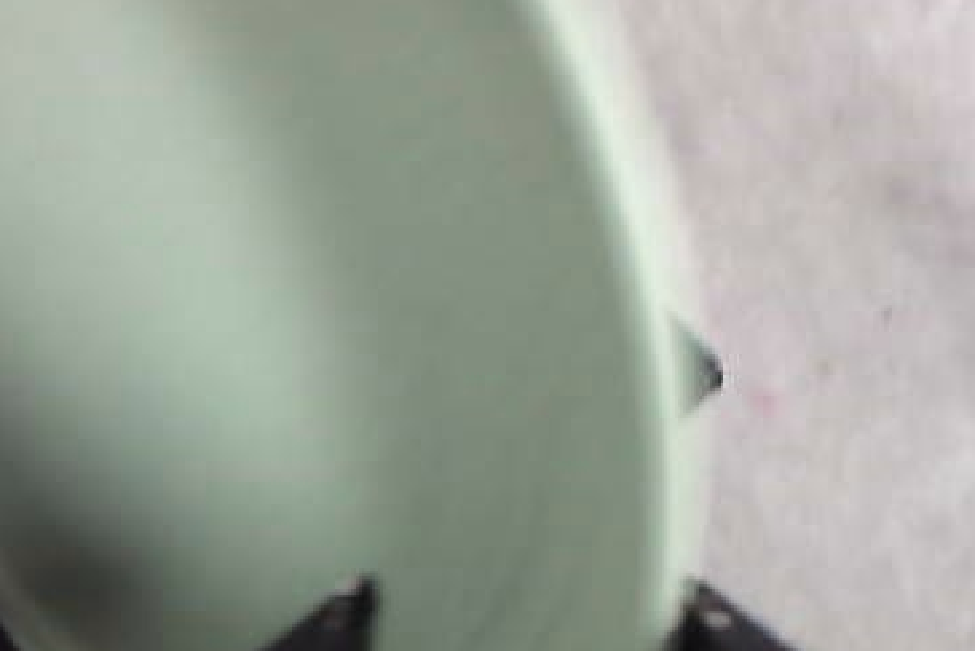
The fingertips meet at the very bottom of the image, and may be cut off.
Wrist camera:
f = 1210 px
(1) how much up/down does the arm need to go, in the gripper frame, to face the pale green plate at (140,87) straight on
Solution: Up: 0.048 metres.
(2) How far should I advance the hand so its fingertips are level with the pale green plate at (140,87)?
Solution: 0.078 metres.
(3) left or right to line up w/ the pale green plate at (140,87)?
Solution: Left.
